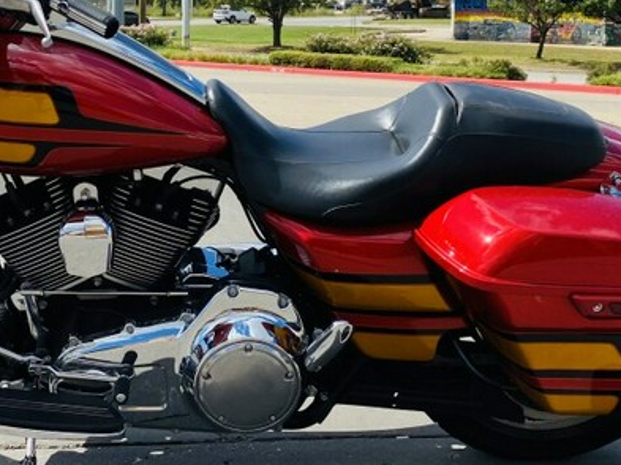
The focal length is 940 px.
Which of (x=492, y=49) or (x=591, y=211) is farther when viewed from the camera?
(x=492, y=49)

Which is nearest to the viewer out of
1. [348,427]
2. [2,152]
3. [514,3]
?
[2,152]

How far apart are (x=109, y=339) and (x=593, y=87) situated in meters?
15.9

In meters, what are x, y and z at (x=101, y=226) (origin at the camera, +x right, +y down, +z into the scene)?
(-0.53, -0.01, 2.39)

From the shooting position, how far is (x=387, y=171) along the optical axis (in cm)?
249

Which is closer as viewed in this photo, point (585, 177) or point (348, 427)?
point (585, 177)

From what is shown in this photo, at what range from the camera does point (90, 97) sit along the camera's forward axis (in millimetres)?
2302

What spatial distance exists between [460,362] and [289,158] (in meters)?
0.75

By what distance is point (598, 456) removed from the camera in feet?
10.7

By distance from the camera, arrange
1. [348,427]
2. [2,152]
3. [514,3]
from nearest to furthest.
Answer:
[2,152] < [348,427] < [514,3]

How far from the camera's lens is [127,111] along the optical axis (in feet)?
7.63

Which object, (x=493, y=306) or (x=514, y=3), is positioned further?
(x=514, y=3)

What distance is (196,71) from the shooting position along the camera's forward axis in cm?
1932

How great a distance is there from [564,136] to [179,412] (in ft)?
4.18

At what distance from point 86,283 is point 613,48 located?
41.9 metres

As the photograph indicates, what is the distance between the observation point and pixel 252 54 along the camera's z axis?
1018 inches

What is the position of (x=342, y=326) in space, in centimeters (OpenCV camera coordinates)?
(8, 24, 252)

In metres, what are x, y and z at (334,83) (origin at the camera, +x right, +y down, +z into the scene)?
(0.44, -2.83, 17.80)

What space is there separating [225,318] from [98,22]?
83 centimetres

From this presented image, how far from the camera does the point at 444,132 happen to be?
8.22 ft

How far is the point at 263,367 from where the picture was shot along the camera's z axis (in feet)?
8.10

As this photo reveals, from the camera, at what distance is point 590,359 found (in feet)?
8.18

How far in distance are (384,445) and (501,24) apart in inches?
1743
